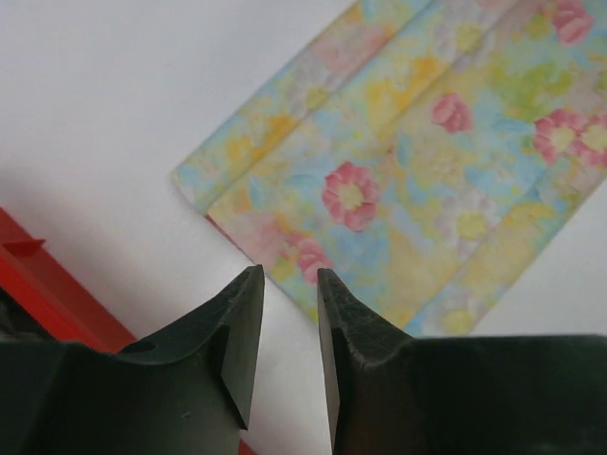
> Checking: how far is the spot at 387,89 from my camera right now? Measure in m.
The depth is 0.294 m.
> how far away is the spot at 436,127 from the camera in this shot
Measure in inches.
It's roughly 11.4 in from the lens.
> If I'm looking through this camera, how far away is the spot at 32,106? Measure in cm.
Around 32.6 cm.
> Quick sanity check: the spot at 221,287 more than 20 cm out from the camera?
Yes
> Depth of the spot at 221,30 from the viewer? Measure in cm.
Around 31.3 cm.
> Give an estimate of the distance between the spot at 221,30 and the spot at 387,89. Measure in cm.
Straight line: 14.4 cm.
